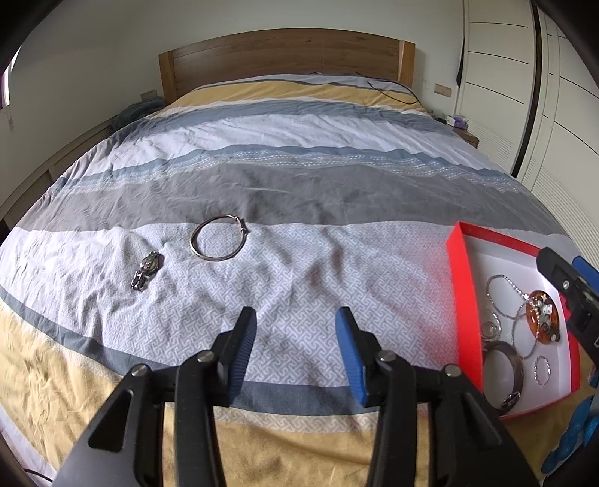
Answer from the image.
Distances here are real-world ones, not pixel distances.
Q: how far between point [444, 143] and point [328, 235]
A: That's roughly 64.6 cm.
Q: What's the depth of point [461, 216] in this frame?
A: 27.2 cm, roughly.
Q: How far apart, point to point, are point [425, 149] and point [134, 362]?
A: My estimate is 67.9 cm.
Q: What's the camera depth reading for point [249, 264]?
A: Depth: 23.0 cm.
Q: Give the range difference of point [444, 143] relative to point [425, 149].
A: It's 9.7 cm farther away.
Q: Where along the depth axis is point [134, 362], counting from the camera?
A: Approximately 14.7 cm.
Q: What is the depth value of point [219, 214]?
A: Point [219, 214] sits about 28.3 cm away.
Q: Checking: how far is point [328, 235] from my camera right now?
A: Approximately 25.7 cm.
